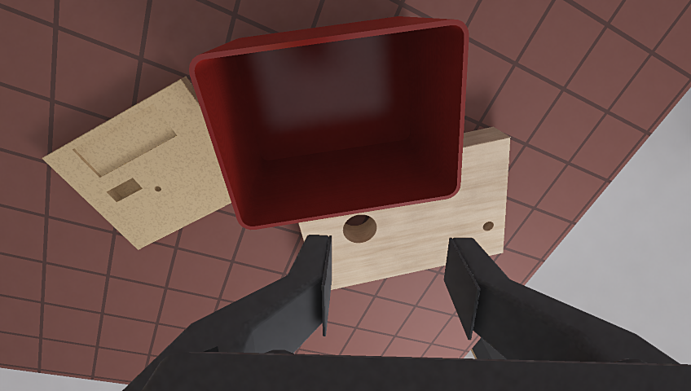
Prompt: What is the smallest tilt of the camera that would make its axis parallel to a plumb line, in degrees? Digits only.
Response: 29

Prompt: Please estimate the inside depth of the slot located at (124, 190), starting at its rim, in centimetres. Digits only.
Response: 1.0

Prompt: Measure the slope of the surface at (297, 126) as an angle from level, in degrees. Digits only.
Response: 0

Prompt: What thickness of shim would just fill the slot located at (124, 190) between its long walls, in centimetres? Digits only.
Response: 1.2

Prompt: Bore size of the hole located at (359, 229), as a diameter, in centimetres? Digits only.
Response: 3.3

